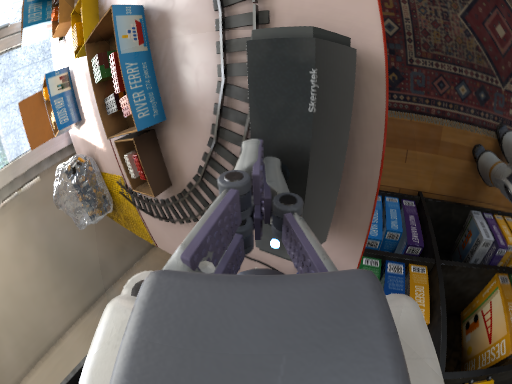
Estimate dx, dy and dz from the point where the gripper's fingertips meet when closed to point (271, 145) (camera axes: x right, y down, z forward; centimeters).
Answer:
(0.7, -2.4, 0.8)

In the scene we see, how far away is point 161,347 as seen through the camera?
0.048 feet

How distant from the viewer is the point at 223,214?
7.3 centimetres

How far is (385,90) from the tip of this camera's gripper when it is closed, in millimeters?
136

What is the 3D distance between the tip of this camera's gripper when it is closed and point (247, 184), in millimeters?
46

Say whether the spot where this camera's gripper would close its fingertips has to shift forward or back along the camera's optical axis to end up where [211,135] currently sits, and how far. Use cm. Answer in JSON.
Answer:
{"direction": "forward", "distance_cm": 12.7}

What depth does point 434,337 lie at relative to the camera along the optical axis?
0.292 metres

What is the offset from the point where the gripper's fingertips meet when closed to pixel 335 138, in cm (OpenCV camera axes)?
(5.3, -3.0, 0.5)

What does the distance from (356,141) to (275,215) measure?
134mm

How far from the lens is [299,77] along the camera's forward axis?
106 millimetres

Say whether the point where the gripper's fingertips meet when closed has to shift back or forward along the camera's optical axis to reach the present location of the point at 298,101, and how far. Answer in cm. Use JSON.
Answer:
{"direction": "back", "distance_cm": 1.8}

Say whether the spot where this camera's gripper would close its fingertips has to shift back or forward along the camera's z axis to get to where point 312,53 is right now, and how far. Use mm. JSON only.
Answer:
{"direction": "back", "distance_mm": 38}

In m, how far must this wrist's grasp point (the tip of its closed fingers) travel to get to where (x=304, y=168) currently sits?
0.030

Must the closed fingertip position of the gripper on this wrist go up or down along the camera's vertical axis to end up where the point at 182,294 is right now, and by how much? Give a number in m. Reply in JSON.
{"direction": "down", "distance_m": 0.019}

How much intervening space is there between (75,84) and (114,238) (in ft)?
2.800

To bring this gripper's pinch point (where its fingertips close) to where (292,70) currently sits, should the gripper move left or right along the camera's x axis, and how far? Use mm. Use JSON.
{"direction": "right", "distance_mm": 17}

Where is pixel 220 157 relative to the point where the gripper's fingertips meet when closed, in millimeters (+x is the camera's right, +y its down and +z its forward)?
(-52, -38, 140)

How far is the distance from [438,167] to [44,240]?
1853 millimetres

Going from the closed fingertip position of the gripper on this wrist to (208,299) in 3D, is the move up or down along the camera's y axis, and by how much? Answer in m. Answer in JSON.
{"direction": "down", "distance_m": 0.020}

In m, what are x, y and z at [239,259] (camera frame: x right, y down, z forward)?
(-0.008, 0.034, 0.099)
